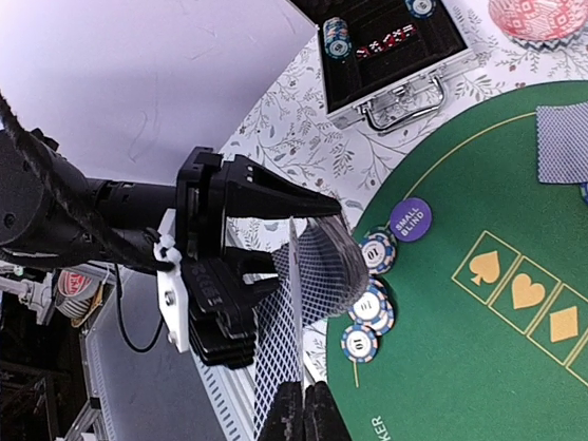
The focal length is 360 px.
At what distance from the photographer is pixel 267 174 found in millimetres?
241

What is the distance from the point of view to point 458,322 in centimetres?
29.2

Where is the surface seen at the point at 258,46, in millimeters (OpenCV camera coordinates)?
(-69, -329, 627)

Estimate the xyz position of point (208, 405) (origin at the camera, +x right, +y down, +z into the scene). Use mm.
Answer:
(-121, 261, 453)

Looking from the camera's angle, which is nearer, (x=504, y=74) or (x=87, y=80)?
(x=504, y=74)

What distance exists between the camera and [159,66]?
0.566 metres

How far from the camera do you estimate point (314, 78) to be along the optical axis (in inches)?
21.51

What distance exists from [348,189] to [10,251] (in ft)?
1.177

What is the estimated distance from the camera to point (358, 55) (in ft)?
1.525

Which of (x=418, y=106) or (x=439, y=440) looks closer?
(x=439, y=440)

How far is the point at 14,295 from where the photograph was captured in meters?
2.944

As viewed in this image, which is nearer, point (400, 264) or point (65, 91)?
point (400, 264)

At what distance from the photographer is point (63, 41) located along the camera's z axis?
45.6cm

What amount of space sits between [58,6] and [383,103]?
0.522m

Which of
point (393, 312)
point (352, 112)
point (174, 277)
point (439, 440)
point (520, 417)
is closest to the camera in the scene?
point (174, 277)

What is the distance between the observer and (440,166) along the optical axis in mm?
354

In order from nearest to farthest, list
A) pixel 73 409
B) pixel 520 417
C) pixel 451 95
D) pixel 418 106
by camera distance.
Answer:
pixel 520 417 → pixel 451 95 → pixel 418 106 → pixel 73 409

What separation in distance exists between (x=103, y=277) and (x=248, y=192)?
2.326ft

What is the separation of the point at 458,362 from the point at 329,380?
5.43 inches

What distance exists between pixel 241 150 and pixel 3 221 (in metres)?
0.496

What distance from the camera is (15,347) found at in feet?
8.757

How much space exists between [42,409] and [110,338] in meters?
3.274

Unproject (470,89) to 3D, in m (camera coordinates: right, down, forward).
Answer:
(0.201, -0.149, 0.358)
